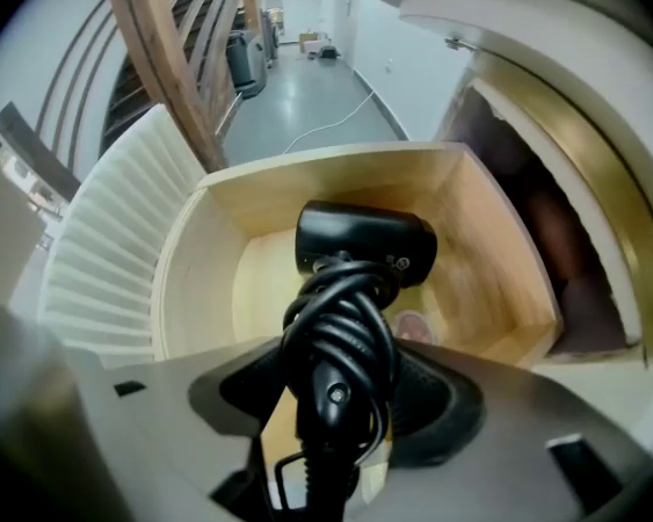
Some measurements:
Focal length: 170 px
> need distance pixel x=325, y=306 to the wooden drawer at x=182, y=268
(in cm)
12.3 cm
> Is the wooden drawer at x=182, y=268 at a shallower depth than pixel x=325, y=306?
no
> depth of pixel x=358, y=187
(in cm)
17.0 cm
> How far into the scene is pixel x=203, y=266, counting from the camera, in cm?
14.8 cm
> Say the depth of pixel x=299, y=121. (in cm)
112.4 cm
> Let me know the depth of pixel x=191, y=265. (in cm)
13.3 cm
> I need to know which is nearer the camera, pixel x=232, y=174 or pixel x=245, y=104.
pixel x=232, y=174
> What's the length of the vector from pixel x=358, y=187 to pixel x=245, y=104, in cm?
194.5 cm
